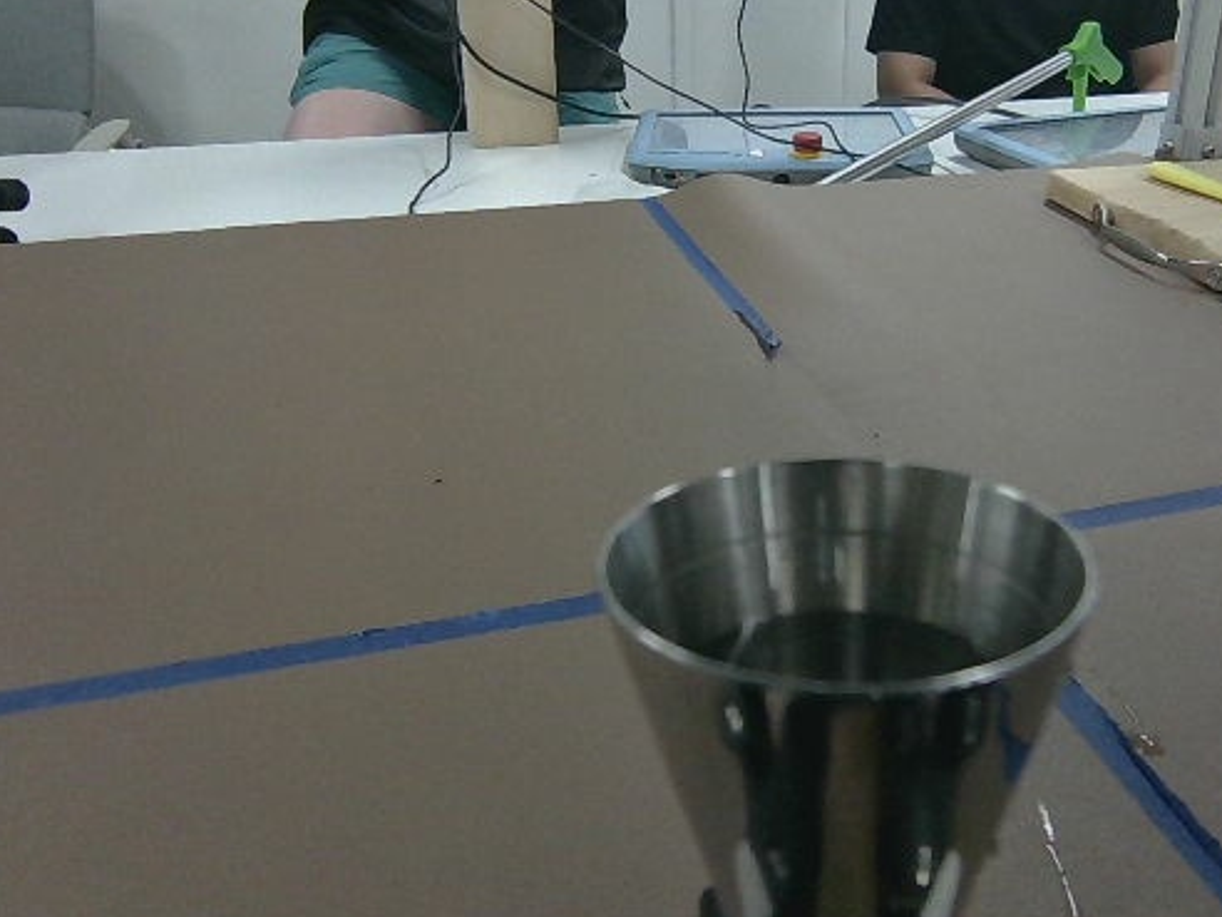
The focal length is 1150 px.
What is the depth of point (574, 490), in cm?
38.4
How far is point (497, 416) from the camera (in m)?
0.434
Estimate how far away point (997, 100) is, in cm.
119.8
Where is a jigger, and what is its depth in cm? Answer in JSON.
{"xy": [845, 632], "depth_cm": 19.5}
